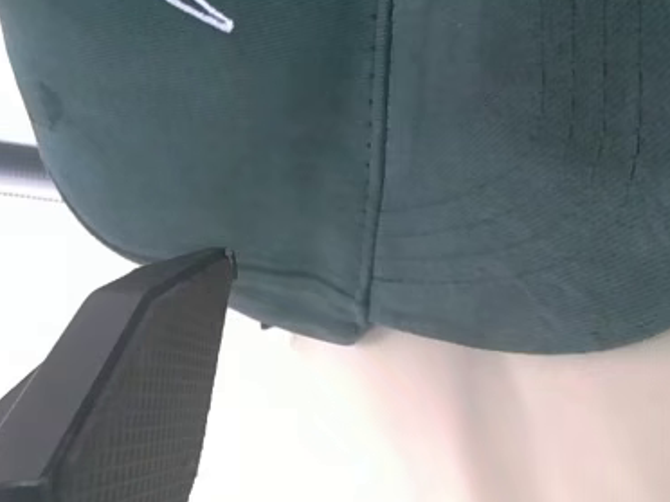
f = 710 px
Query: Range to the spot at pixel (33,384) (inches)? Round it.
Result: 3 inches
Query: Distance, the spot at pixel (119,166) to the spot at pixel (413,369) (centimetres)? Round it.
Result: 9 centimetres
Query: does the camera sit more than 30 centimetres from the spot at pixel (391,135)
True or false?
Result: False
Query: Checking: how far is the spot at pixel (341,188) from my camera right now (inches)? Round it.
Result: 6 inches
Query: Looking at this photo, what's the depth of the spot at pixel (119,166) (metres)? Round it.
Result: 0.19 metres
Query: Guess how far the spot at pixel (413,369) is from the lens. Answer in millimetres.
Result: 182 millimetres
